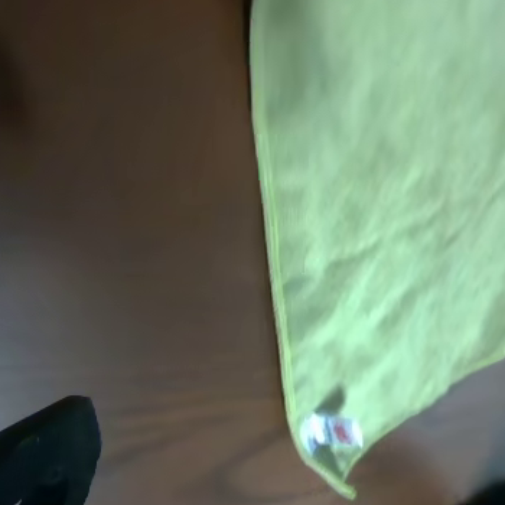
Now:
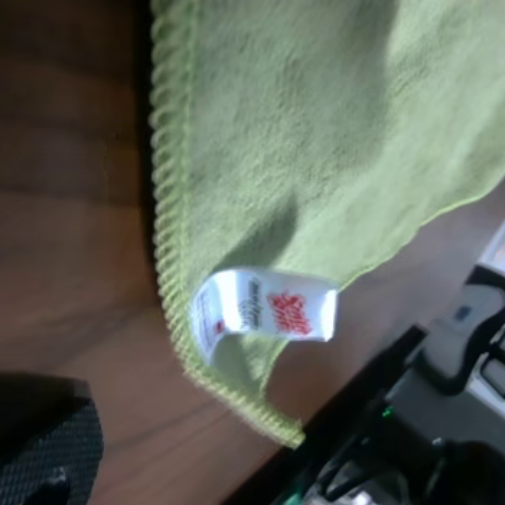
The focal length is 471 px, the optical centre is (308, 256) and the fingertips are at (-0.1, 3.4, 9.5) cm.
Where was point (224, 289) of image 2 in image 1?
[314, 423]
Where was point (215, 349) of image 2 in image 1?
[312, 451]
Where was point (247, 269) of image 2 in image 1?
[323, 416]
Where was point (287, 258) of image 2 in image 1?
[346, 411]
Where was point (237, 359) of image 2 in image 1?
[329, 458]
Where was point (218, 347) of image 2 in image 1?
[313, 451]
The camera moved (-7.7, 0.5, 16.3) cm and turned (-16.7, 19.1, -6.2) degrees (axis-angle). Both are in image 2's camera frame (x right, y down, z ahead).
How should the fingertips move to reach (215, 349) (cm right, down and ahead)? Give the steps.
In image 1: (312, 451)
Lens distortion: small
Without the rotation = (312, 451) rotated by (16.7, -19.1, 6.2) degrees = (140, 300)
Shift in x = 140 - 215 = -75 px
Pixels from centre = 140 - 308 = -168 px
Depth = (focal length * move right - pixels from centre * move ahead) / shift = (471 * (-7.7) - (-168) * 16.3) / (-75) = (-3626.7 - (-2738.4)) / (-75) = -888.3 / (-75) = 11.8 cm
Right of the camera = (x - centre x) * depth / focal length = (215 - 308) * 11.8 / 471 = -2.3 cm
Down from the camera = (y - centre y) * depth / focal length = (349 - 256) * 11.8 / 471 = 2.3 cm
Offset = (right, down, depth) - fingertips = (-2.3, 2.3, 11.8) - (-0.1, 3.4, 9.5) = (-2.2, -1.1, 2.3) cm
If I closed now, would that point be between the fingertips? no
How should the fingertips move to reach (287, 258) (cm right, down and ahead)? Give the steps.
In image 1: (346, 411)
Lens distortion: small
Without the rotation = (346, 411) rotated by (16.7, -19.1, 6.2) degrees = (178, 265)
Shift in x = 178 - 287 = -109 px
Pixels from centre = 178 - 308 = -130 px
Depth = (focal length * move right - pixels from centre * move ahead) / shift = (471 * (-7.7) - (-130) * 16.3) / (-109) = (-3626.7 - (-2119)) / (-109) = -1507.7 / (-109) = 13.8 cm
Right of the camera = (x - centre x) * depth / focal length = (287 - 308) * 13.8 / 471 = -0.6 cm
Down from the camera = (y - centre y) * depth / focal length = (258 - 256) * 13.8 / 471 = 0.1 cm
Offset = (right, down, depth) - fingertips = (-0.6, 0.1, 13.8) - (-0.1, 3.4, 9.5) = (-0.5, -3.3, 4.3) cm
If I closed now, would that point be between the fingertips? no
